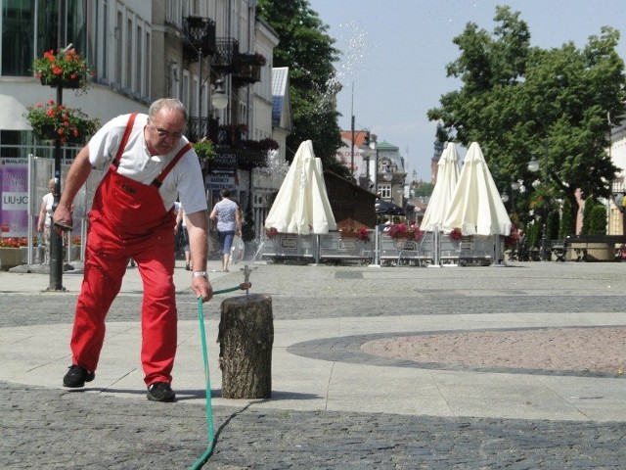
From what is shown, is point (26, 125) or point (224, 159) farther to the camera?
point (224, 159)

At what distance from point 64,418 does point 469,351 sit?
5826 mm

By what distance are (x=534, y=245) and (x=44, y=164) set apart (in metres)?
50.3

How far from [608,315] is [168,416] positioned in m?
11.3

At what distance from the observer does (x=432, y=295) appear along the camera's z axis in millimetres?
24562

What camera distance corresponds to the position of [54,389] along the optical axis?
1002 centimetres

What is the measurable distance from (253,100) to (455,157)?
109 ft

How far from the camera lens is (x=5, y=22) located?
37.8 metres

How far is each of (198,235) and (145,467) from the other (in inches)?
98.5

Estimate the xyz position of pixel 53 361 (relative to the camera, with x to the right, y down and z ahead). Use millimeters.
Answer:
(-2005, 978, 12102)

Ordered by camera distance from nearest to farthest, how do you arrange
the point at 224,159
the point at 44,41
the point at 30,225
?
the point at 30,225 → the point at 44,41 → the point at 224,159

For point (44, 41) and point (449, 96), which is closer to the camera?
point (44, 41)

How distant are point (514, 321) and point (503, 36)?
61768 millimetres

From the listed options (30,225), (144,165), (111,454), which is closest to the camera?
(111,454)

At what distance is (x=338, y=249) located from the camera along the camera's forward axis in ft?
135

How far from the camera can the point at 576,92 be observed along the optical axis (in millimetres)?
75312

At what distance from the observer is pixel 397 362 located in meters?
12.4

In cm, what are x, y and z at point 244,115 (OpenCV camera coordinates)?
(-333, -578, 7569)

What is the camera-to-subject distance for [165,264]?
946cm

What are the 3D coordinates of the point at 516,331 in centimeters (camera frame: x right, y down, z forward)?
(210, 99, 1611)

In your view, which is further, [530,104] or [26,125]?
[530,104]

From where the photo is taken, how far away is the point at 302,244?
40.8 metres

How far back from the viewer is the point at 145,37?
49938 mm
